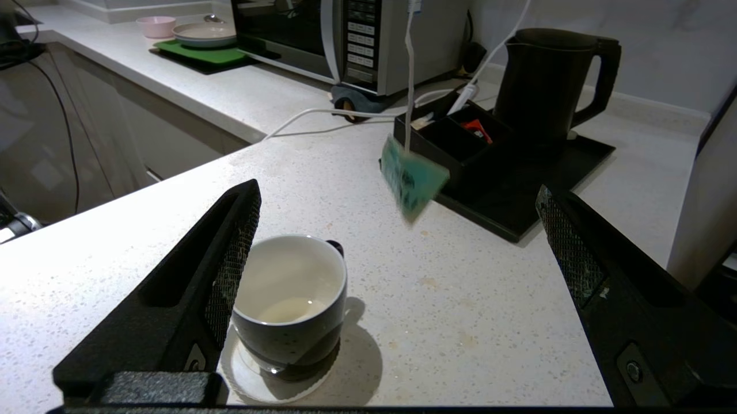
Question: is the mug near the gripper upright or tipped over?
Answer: The mug is upright.

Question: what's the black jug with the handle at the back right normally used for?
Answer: It's a kettle, normally used for boiling water.

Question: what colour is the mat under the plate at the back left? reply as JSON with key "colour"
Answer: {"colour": "green"}

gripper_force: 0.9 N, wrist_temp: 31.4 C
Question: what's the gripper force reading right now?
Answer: The gripper force reads 0.9 N.

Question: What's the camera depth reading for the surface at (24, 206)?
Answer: It's roughly 136.8 cm from the lens.

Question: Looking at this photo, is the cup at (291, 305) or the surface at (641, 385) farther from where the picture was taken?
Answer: The cup at (291, 305) is the farther one.

